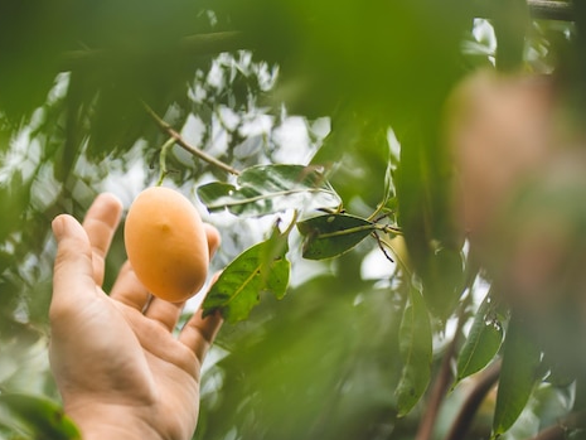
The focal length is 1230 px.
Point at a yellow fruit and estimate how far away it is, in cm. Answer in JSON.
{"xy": [166, 243], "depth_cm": 79.2}
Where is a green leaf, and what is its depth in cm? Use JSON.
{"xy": [271, 191], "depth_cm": 70.8}
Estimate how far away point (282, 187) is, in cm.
71.1
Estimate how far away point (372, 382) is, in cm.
113.8
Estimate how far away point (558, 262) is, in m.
0.440
